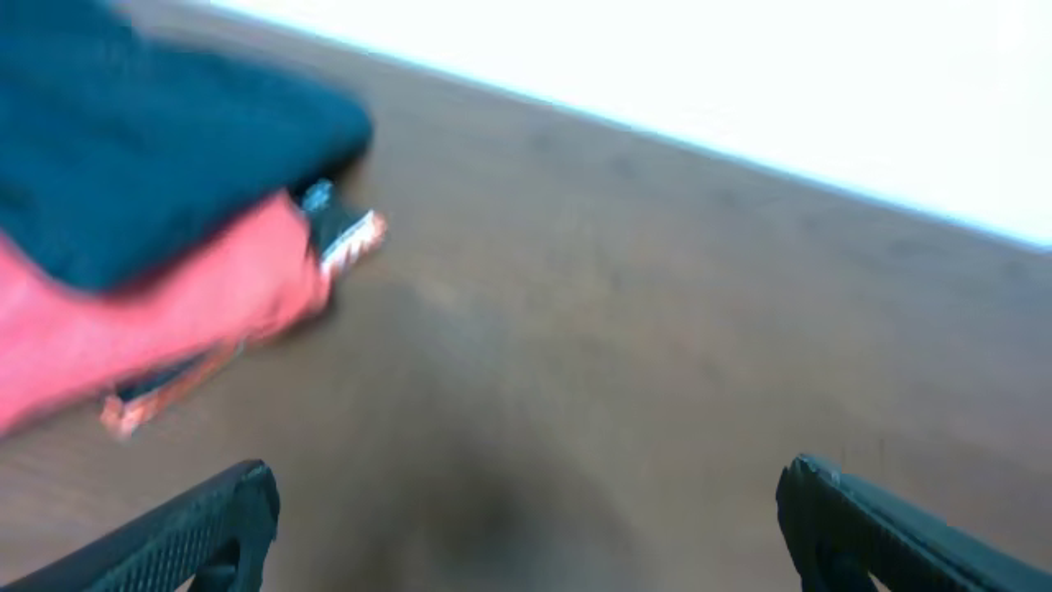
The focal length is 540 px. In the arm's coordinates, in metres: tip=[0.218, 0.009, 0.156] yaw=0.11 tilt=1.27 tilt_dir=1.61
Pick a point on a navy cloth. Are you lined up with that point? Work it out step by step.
Navy cloth: pixel (158, 130)
Where the gripper would land, going straight down: below the picture
Offset right in the picture ~ -0.167 m
Offset up in the picture ~ 0.192 m
Picture right, in the arm's axes = (cos(yaw), sin(yaw)) = (cos(0.11), sin(0.11)) = (0.994, 0.110)
Picture up, in the arm's axes = (-sin(yaw), cos(yaw)) = (-0.110, 0.994)
Move = offset right * picture right + offset up * picture up = -0.167 * (0.994, 0.110) + 0.192 * (-0.110, 0.994) = (-0.187, 0.172) m
Target = tip + move = (0.218, 0.009) + (-0.187, 0.172) = (0.031, 0.181) m
Distance to move = sqrt((-0.187)**2 + 0.172**2) = 0.254 m
Lined up (within 0.02 m)? 0.254 >= 0.02, so no
